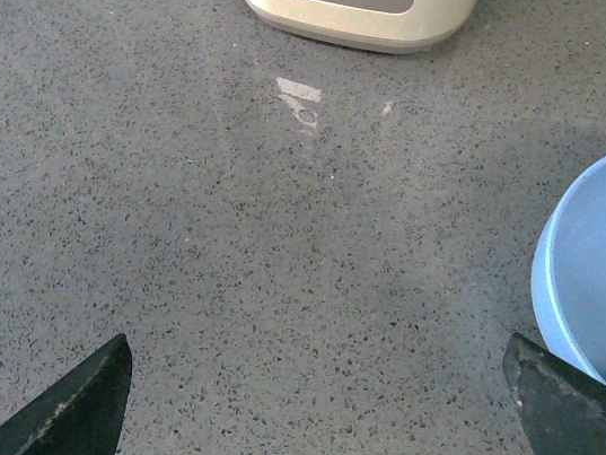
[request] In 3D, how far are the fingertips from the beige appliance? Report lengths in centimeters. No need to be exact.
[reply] Roughly 22 cm.
